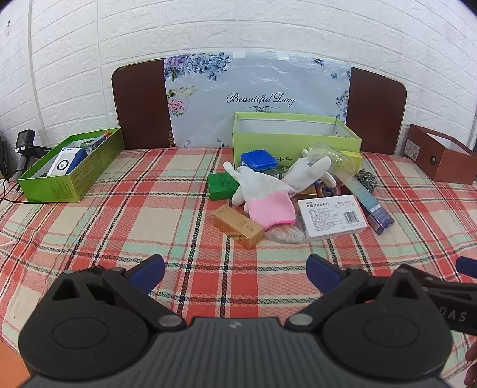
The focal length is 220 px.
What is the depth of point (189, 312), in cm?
23.7
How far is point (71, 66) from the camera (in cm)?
45.8
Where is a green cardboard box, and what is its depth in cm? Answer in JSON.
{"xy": [70, 187], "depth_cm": 37.9}
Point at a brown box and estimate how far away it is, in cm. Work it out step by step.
Position in the image: (234, 224)
Endpoints: (214, 210), (259, 241)
Span in the image = √((259 - 214)² + (241 - 210)²) = 55 px
Real span ≈ 8.5 cm
Distance = focal length · real span / span in the image = 220 · 8.5 / 55 = 34.0 cm
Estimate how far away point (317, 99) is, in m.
0.514
